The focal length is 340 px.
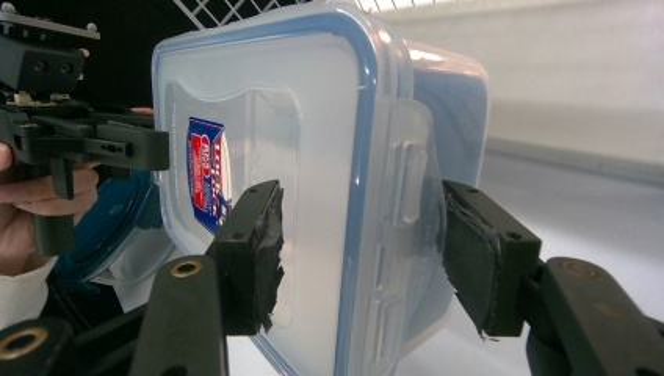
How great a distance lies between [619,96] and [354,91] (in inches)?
8.11

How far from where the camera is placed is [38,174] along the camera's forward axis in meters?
0.220

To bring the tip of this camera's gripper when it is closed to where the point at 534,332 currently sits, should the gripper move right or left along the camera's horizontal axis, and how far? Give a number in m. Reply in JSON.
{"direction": "right", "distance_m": 0.032}

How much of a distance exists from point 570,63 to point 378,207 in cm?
23.0

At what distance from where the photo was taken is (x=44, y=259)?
265mm

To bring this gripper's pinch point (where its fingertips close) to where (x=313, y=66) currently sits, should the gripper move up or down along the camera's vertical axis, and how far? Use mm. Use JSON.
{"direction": "up", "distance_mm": 38}

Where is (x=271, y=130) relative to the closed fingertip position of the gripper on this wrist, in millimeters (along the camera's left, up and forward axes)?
(30, 27, 9)

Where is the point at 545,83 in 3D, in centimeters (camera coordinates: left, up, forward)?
(-14.6, 7.1, 23.0)

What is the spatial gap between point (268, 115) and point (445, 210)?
0.068 m

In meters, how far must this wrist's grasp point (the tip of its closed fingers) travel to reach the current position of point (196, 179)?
0.124

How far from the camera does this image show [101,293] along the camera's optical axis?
1.319 feet

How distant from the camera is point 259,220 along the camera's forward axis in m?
0.078

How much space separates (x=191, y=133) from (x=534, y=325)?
187mm

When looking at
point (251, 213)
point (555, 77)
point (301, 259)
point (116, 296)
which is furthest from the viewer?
point (116, 296)

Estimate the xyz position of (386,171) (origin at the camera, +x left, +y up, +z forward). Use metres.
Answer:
(-0.013, 0.004, 0.080)

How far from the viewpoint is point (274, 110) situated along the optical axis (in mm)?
115

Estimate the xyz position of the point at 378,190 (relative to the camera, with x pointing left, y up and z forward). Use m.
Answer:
(-0.011, -0.001, 0.080)

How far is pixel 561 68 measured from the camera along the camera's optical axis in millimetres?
231

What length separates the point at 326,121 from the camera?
8.8 cm

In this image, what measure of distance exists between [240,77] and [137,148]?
9.3 centimetres

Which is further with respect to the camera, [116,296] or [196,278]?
[116,296]

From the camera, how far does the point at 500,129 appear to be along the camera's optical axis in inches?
9.06

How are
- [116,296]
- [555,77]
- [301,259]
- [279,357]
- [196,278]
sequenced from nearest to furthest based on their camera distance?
[196,278], [301,259], [279,357], [555,77], [116,296]

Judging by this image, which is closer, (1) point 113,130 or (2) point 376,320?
(2) point 376,320

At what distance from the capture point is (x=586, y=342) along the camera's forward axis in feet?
0.159

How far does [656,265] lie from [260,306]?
188mm

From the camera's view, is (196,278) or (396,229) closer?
(196,278)
